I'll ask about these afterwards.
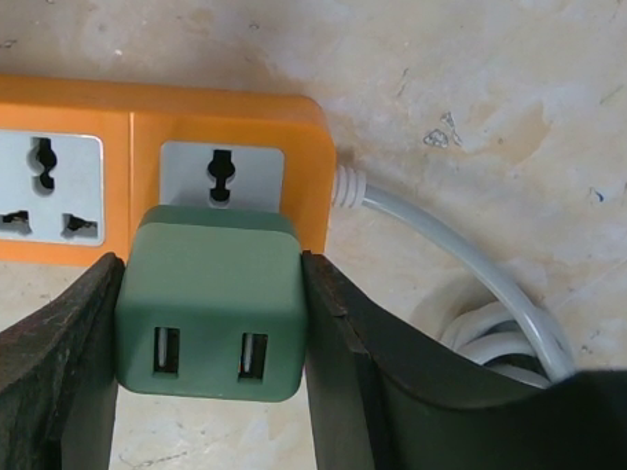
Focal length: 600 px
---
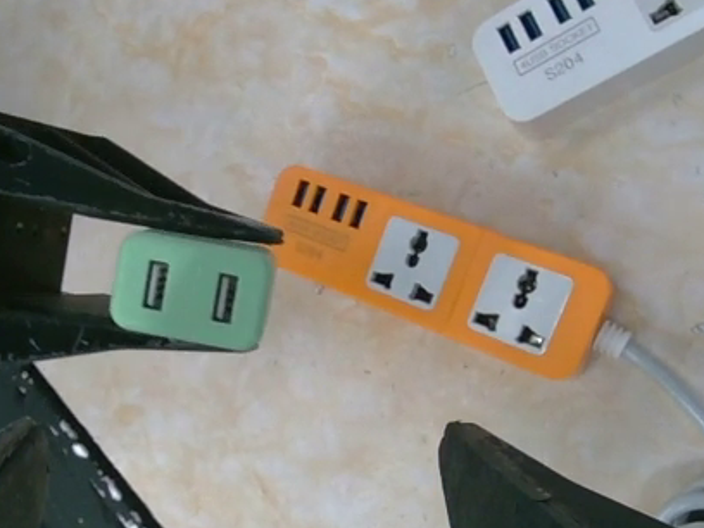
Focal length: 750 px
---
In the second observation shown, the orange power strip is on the right.
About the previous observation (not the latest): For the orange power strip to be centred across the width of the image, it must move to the right.
